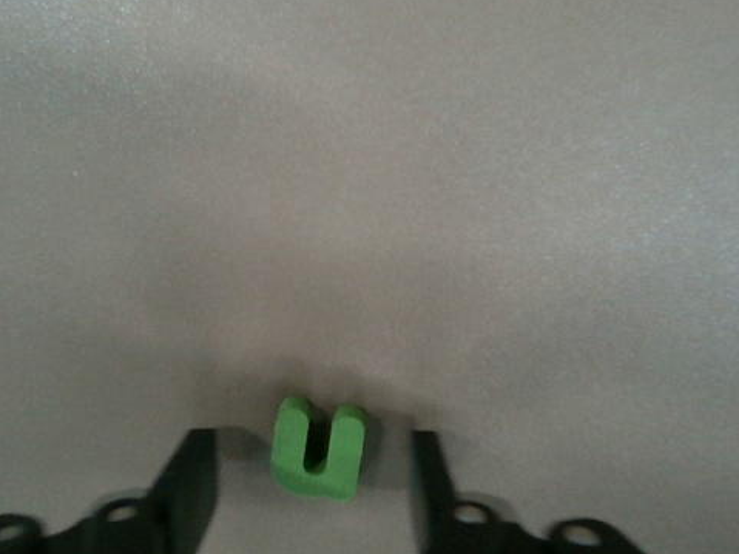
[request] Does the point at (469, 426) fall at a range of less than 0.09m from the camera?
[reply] no
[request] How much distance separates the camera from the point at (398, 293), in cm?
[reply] 15.3cm
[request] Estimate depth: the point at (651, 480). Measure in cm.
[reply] 16.3cm
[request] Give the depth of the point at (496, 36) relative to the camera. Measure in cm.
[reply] 14.1cm
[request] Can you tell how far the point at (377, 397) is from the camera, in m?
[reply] 0.158m
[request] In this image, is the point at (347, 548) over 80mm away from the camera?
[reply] yes
